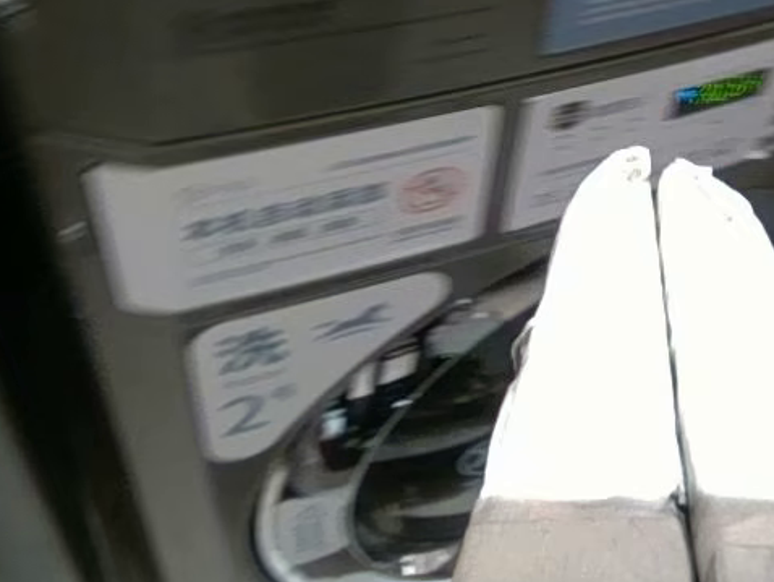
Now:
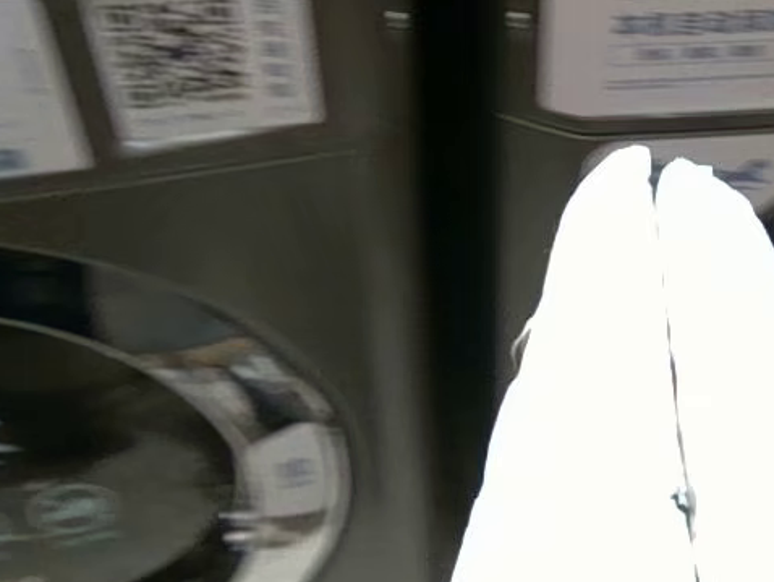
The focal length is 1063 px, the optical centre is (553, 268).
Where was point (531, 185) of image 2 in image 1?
[134, 374]
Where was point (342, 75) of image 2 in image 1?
out of view
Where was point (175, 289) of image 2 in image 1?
out of view
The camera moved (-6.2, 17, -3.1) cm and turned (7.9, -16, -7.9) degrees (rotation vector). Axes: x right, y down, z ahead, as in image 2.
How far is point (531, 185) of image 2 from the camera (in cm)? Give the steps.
In image 1: (134, 374)
Lens distortion: small
Corrected for the turn = (134, 374) rotated by (-7.9, 16, 7.9) degrees = (426, 476)
Parallax in y = 476 - 185 = 291 px
Pixels from centre = 476 - 268 = 208 px
Depth = (focal length · move down - pixels from centre · move ahead) / parallax = (1063 · 17 - 208 · (-3.1)) / 291 = (18071 - (-644.8)) / 291 = 18715.8 / 291 = 64.3 cm
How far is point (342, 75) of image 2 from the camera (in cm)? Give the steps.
In image 1: out of view, so can't triangulate
Estimated depth ≈ 56.6 cm
